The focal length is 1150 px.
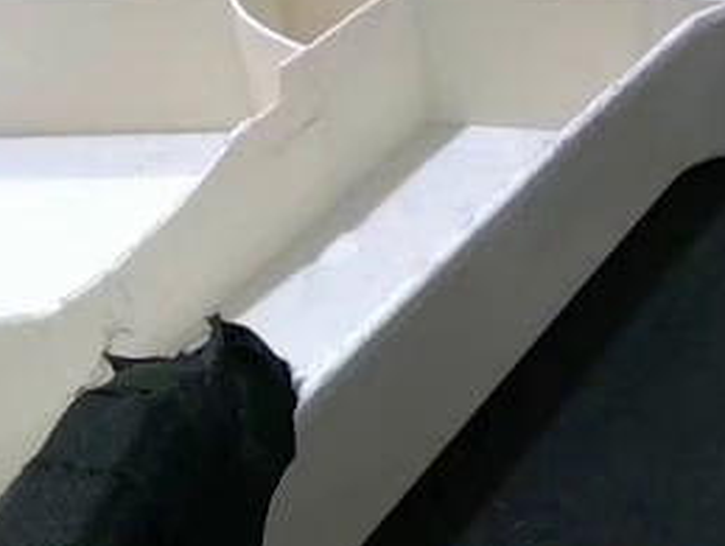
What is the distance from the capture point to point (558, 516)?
0.617 feet

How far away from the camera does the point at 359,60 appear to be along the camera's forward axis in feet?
0.785

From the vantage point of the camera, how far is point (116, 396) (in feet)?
0.291

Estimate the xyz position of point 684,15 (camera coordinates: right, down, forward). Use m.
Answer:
(0.067, -0.054, 0.232)

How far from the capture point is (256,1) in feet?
0.857

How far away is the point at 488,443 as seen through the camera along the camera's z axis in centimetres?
20.2

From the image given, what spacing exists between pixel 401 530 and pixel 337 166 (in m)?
0.084

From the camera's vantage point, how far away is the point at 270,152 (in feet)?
0.737

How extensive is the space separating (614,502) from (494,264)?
47mm

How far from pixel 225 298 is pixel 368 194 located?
4.2 centimetres

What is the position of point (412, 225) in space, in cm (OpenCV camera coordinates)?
(1.1, -1.0, 24.0)

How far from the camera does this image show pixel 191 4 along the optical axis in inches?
10.01

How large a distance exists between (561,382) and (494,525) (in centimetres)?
3.4

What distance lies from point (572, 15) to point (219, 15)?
0.249ft

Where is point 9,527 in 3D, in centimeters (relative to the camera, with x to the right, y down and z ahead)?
(-2.1, 1.5, 7.4)

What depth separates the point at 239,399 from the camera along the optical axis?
0.095 m

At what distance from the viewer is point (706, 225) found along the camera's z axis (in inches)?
9.36

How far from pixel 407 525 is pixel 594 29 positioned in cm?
11.4
